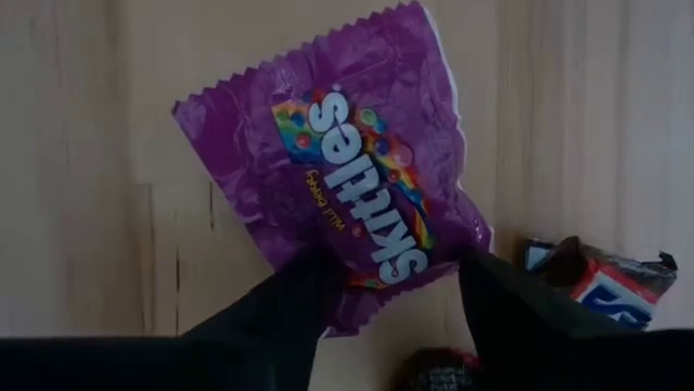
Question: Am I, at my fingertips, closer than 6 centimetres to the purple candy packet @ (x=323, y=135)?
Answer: yes

